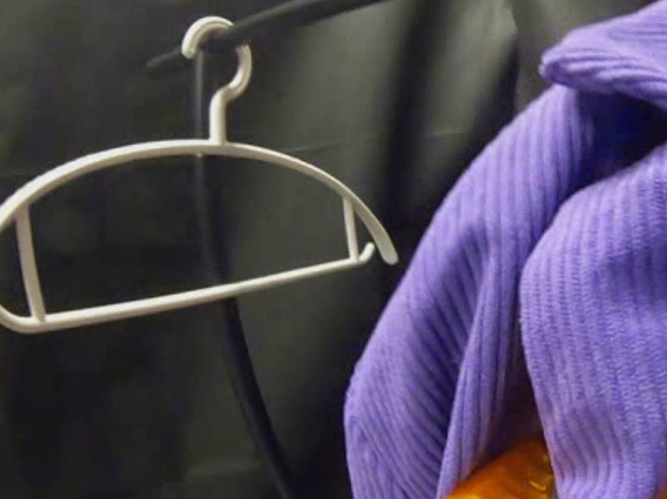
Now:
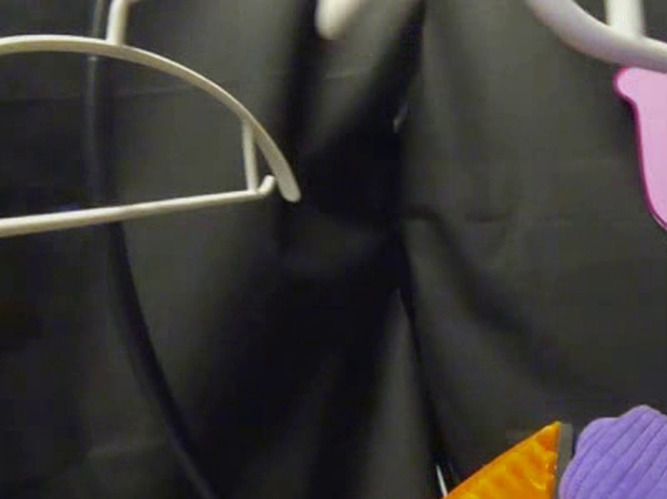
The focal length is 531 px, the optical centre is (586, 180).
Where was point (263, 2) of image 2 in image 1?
[358, 67]
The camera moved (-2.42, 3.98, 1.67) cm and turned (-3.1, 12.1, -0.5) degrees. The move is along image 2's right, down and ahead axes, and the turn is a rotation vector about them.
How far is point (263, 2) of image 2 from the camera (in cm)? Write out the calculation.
Same point in image 1: (358, 67)
Lens distortion: too large to triangulate
Depth ≈ 51.4 cm
